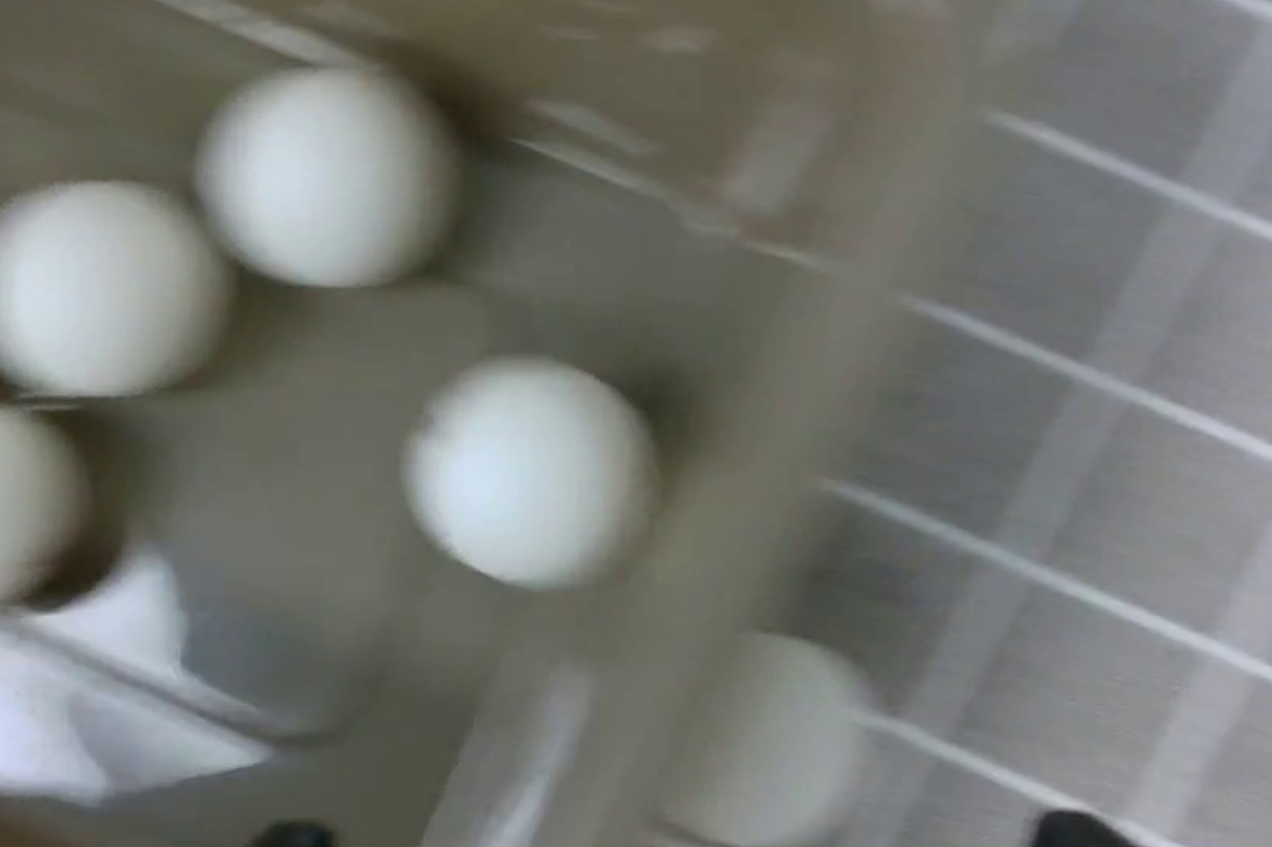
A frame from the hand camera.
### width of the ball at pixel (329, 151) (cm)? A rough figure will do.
About 4 cm.

